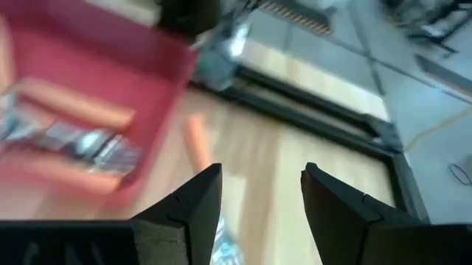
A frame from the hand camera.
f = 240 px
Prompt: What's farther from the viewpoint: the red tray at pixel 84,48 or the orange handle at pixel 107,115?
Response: Looks like the red tray.

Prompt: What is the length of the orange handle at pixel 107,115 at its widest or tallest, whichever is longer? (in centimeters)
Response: Roughly 12.0 centimeters at its longest.

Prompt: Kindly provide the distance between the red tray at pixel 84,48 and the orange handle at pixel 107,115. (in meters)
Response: It's about 0.111 meters.

